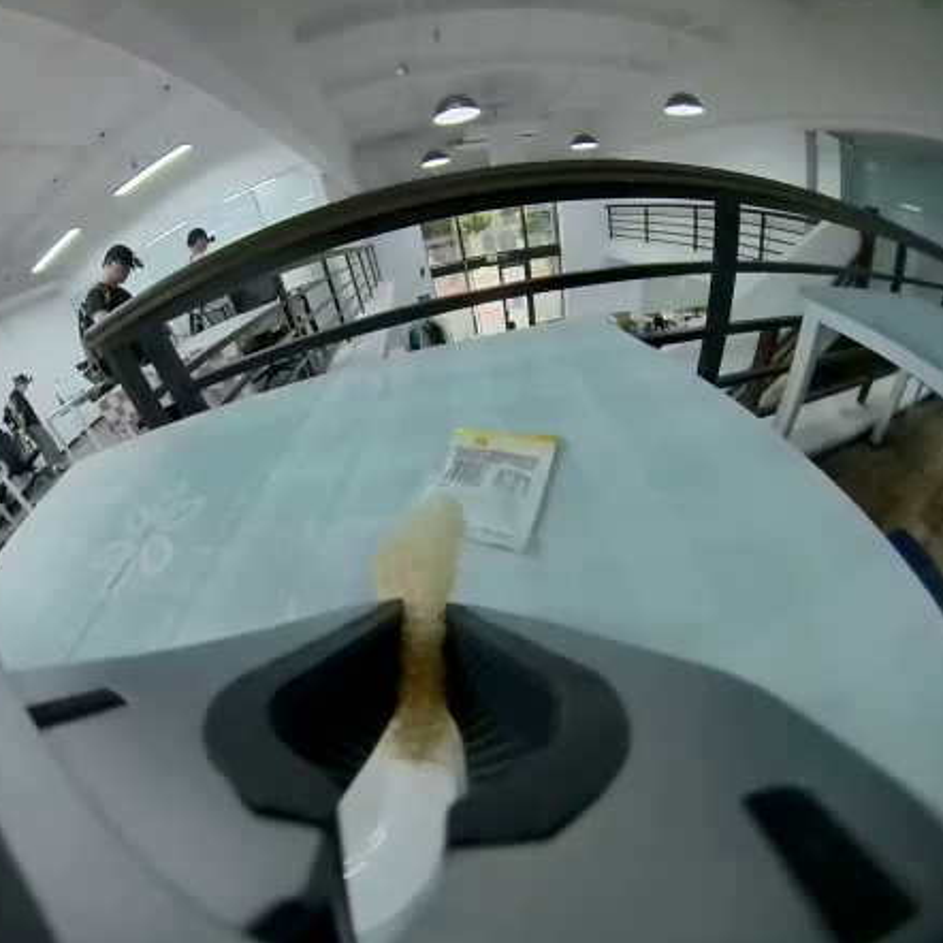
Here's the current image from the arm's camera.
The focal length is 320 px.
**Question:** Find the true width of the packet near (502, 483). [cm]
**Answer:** About 7.7 centimetres

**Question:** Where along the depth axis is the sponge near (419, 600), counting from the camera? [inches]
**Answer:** About 4.0 inches

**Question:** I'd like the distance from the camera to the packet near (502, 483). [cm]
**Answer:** About 22.5 centimetres

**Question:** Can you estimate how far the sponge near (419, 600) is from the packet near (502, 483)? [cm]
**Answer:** About 13.7 centimetres

